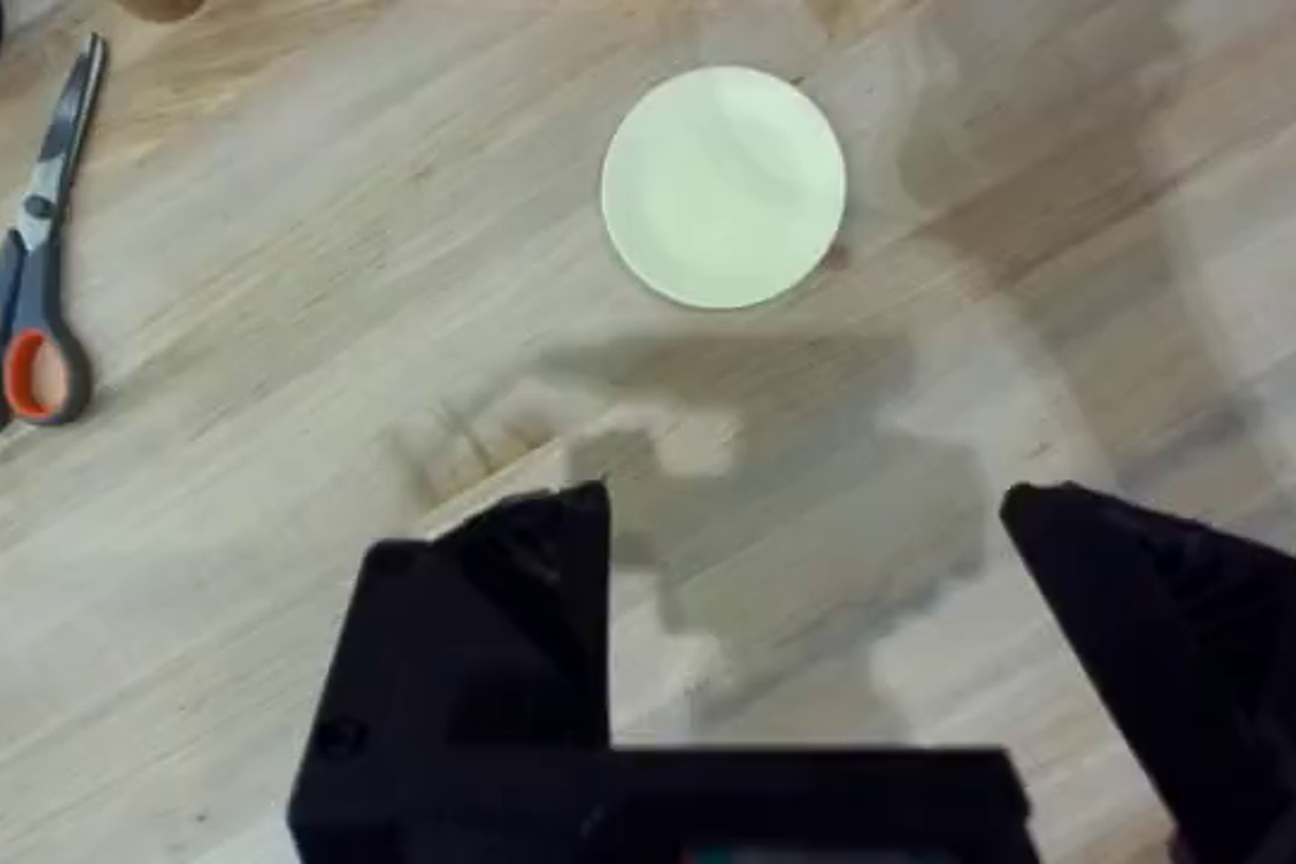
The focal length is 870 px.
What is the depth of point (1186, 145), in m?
0.407
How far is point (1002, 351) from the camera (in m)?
0.412
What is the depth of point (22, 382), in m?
0.436
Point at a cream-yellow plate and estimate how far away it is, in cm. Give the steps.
Location: (726, 164)
Endpoints: (603, 188), (846, 188)
Size in pixels = 846 − 603 = 243 px
True size ≈ 11.4 cm
Depth = focal length × true size / size in pixels = 870 × 11.4 / 243 = 40.8 cm
